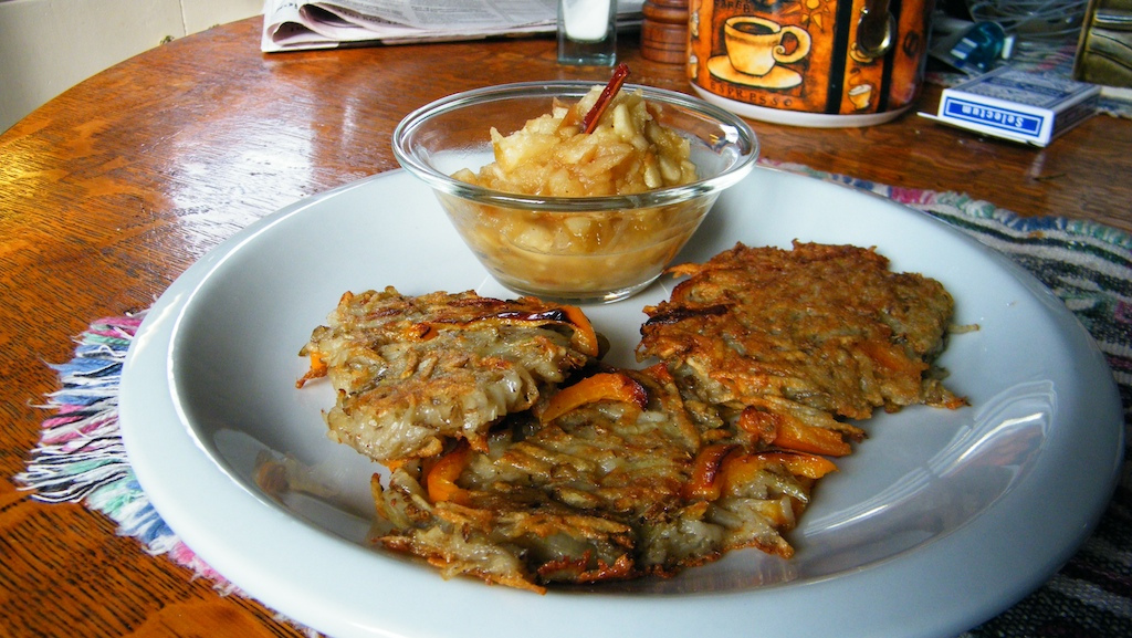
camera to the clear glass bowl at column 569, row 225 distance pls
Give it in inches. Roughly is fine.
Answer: 15
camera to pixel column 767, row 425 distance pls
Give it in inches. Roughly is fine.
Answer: 13
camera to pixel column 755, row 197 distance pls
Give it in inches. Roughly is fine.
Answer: 17
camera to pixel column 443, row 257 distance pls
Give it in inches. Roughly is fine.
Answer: 16
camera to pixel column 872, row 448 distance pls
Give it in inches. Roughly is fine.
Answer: 13
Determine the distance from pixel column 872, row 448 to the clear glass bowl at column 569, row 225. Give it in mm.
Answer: 116
